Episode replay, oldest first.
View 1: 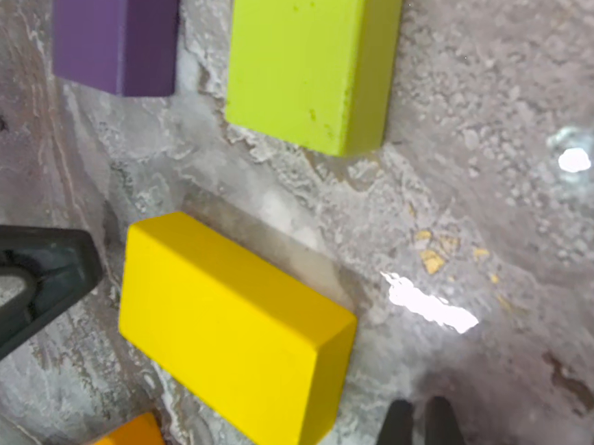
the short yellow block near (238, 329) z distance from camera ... 11.0 cm.
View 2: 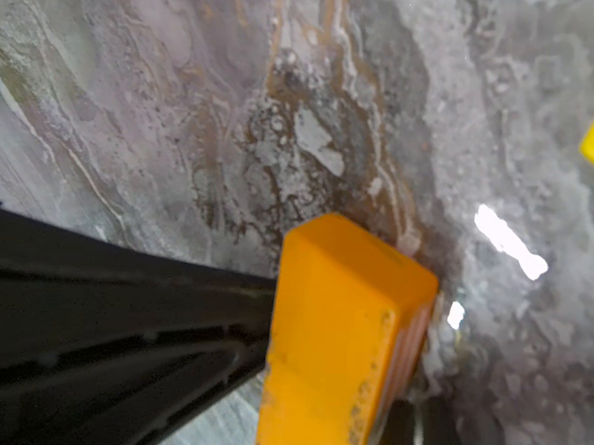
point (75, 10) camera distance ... 15.8 cm.
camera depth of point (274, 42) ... 10.1 cm.
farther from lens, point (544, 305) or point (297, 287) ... Point (297, 287).
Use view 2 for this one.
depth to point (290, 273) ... 9.6 cm.
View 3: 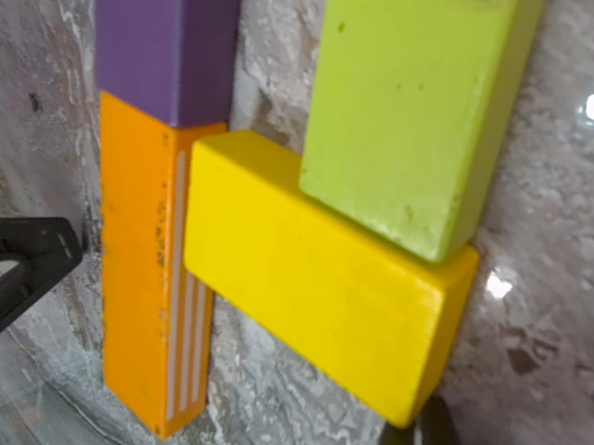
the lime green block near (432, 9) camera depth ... 5.8 cm.
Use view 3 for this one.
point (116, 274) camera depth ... 14.1 cm.
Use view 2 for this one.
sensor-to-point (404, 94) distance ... 8.1 cm.
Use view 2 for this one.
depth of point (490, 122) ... 7.1 cm.
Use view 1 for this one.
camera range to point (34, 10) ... 16.8 cm.
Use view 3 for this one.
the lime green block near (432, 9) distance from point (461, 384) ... 6.8 cm.
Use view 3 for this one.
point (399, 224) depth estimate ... 7.2 cm.
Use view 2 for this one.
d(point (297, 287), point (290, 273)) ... 0.3 cm.
